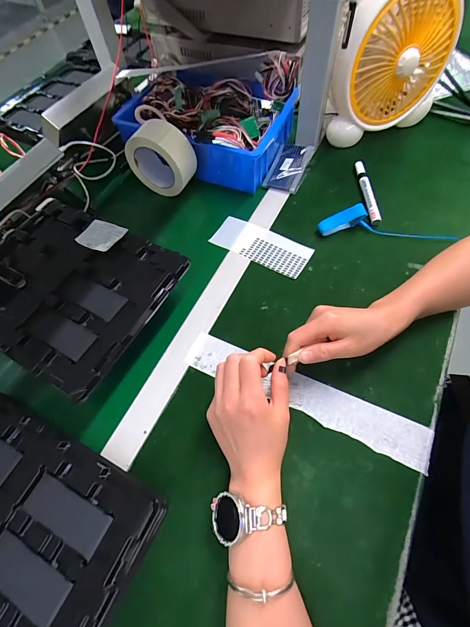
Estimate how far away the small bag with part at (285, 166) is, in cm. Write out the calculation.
Edges: (299, 145), (278, 190)
Physical size ≈ 9.1 cm
Apparent size = sqrt((299 - 278)^2 + (190 - 145)^2) = 50 px
Focal length ≈ 310 px
Distance from the camera = focal length * physical size / apparent size = 310 * 9.1 / 50 = 56.4 cm
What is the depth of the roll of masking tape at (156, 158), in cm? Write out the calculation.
Edges: (134, 133), (188, 183)
Physical size ≈ 12.8 cm
Apparent size = sqrt((188 - 134)^2 + (183 - 133)^2) = 74 px
Distance from the camera = focal length * physical size / apparent size = 310 * 12.8 / 74 = 53.6 cm
